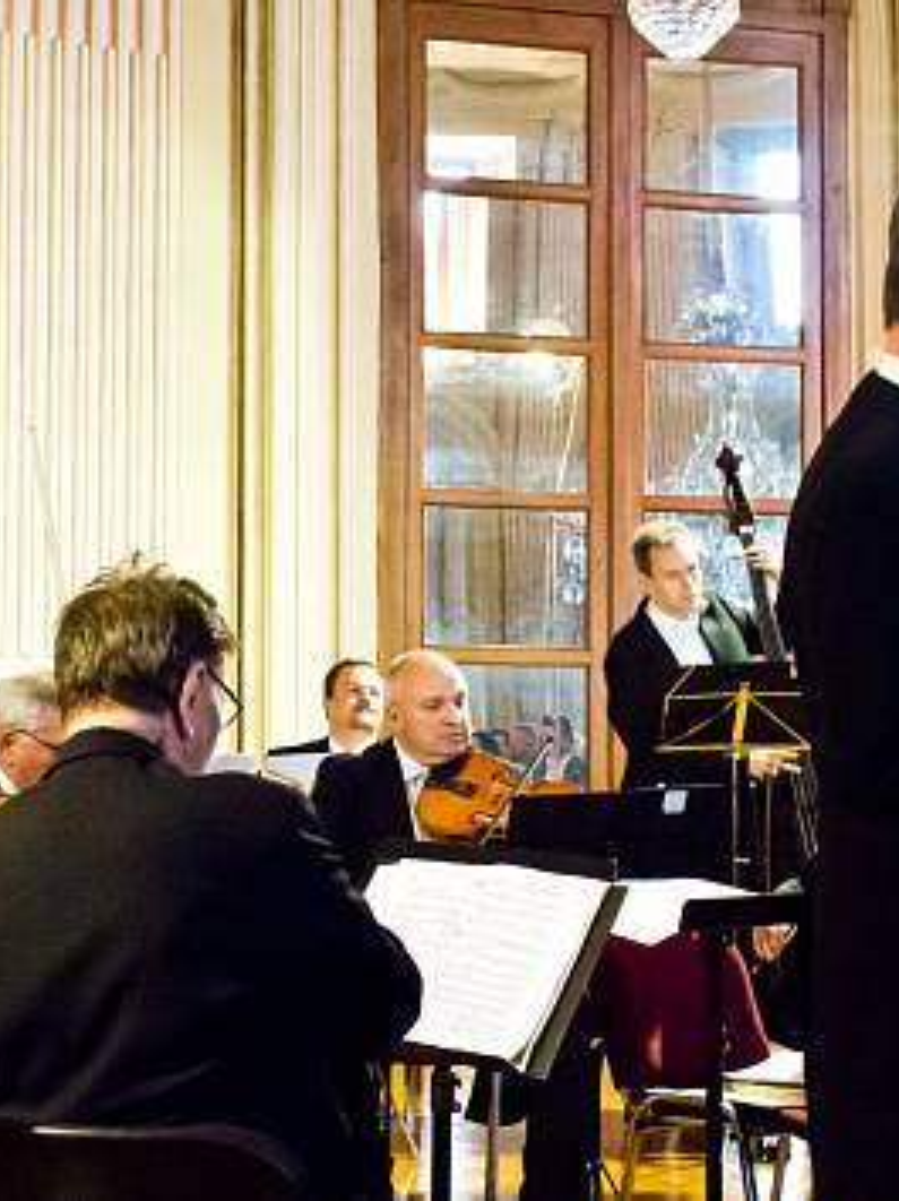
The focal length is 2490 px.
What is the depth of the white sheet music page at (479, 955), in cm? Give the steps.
Endpoints: (364, 897), (625, 897)
True span ≈ 34.8 cm
Apparent span = 625 - 364 = 261 px
Distance from the camera = focal length * true span / apparent span = 2490 * 34.8 / 261 = 332.0 cm
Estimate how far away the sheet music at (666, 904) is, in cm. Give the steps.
Endpoints: (625, 895), (752, 893)
True span ≈ 19.0 cm
Apparent span = sqrt((752 - 625)^2 + (895 - 893)^2) = 127 px
Distance from the camera = focal length * true span / apparent span = 2490 * 19.0 / 127 = 372.5 cm
